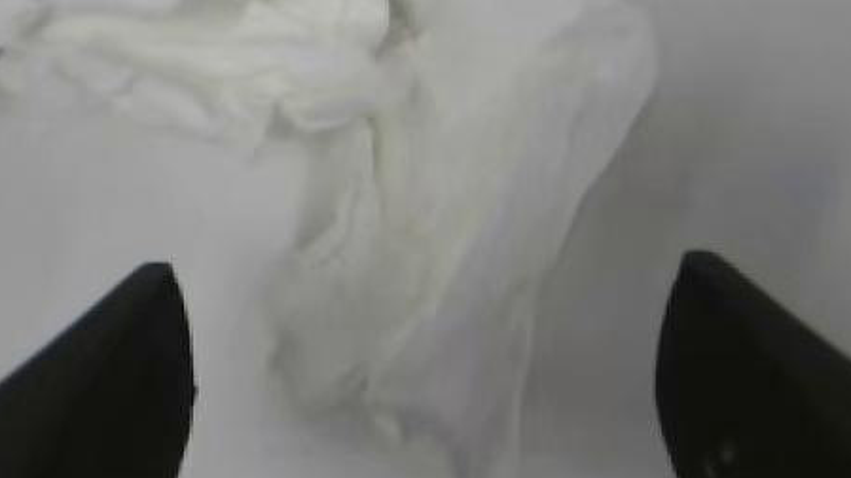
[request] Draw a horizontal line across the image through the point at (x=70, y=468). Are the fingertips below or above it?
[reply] above
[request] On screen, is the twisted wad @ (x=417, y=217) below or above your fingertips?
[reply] above
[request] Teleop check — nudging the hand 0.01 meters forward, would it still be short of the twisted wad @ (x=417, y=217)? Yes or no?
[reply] yes
